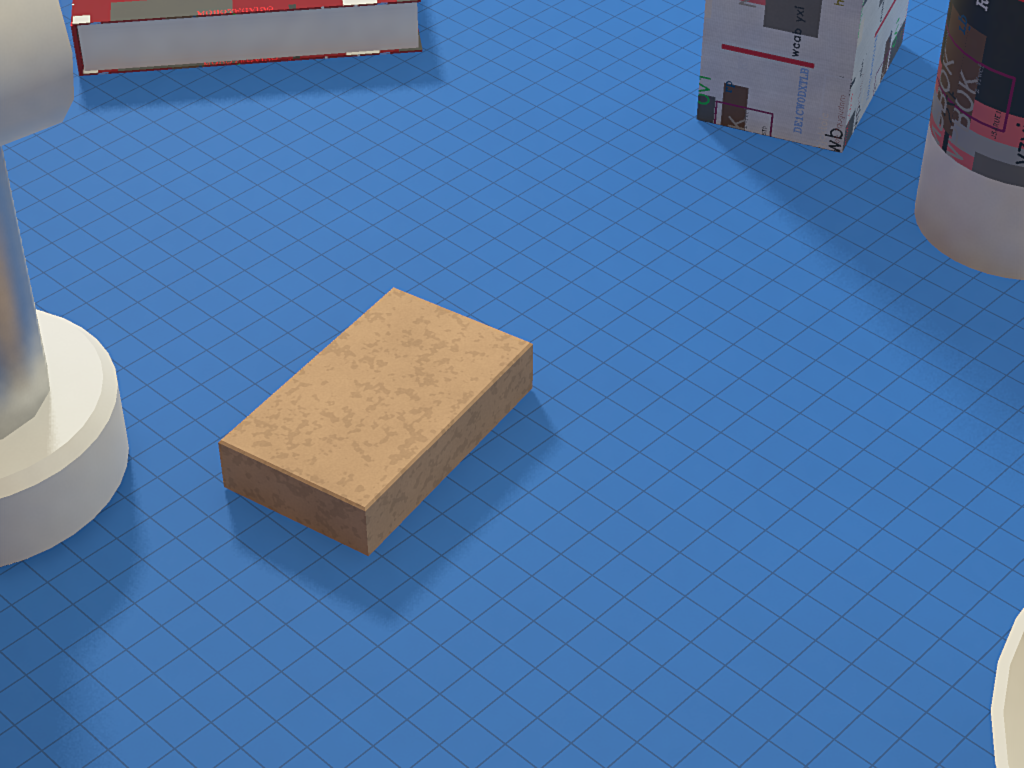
range to the box near <377, 419> (millimetres) ... 600
true distance the spot at pixel <944, 82> to the box near <377, 419> (millimetres) ... 242
depth at the spot at pixel <944, 82> (millimetres) ... 674
spatial distance the spot at pixel <171, 66> to the spot at pixel <187, 30> (millimetres) ... 18
the spot at pixel <34, 259> z distance from camera (millimetres) ... 699
the spot at pixel <171, 66> depth (from camera) (millimetres) ... 802
the spot at pixel <74, 53> range from camera (millimetres) ... 812
